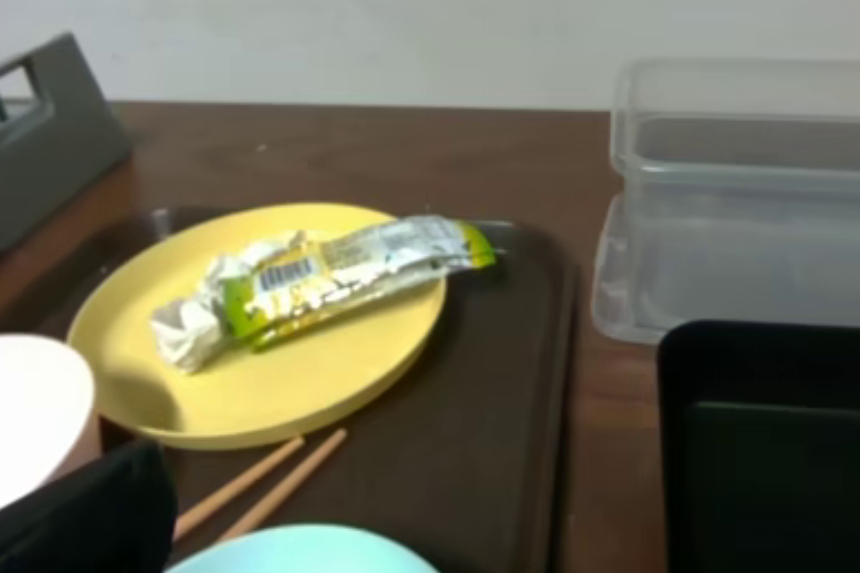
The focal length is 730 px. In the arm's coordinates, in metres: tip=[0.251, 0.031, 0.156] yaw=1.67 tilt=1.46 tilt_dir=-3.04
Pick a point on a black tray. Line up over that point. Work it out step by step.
Black tray: at (440, 476)
Where the gripper would land: below the image
Gap right in the image ≈ -0.040 m
Gap up in the image ≈ 0.141 m
Image right, in the arm's axes = (cos(yaw), sin(yaw)) = (cos(1.67), sin(1.67)) = (-0.099, 0.995)
Image up, in the arm's axes = (-sin(yaw), cos(yaw)) = (-0.995, -0.099)
Move = gap right · image right + gap up · image up = -0.040 · (-0.099, 0.995) + 0.141 · (-0.995, -0.099) = (-0.136, -0.054) m
Goal = tip + move = (0.251, 0.031) + (-0.136, -0.054) = (0.115, -0.023) m
Length of the move = √((-0.136)² + (-0.054)²) = 0.146 m
Lined up already (within 0.02 m)? 0.146 ≥ 0.02, so no
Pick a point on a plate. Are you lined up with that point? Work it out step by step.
Plate: at (266, 395)
Where the gripper would land: below the image
Gap right in the image ≈ -0.126 m
Gap up in the image ≈ 0.186 m
Image right, in the arm's axes = (cos(yaw), sin(yaw)) = (cos(1.67), sin(1.67)) = (-0.099, 0.995)
Image up, in the arm's axes = (-sin(yaw), cos(yaw)) = (-0.995, -0.099)
Move = gap right · image right + gap up · image up = -0.126 · (-0.099, 0.995) + 0.186 · (-0.995, -0.099) = (-0.173, -0.144) m
Goal = tip + move = (0.251, 0.031) + (-0.173, -0.144) = (0.078, -0.113) m
Length of the move = √((-0.173)² + (-0.144)²) = 0.225 m
Lined up (within 0.02 m)? 0.225 ≥ 0.02, so no
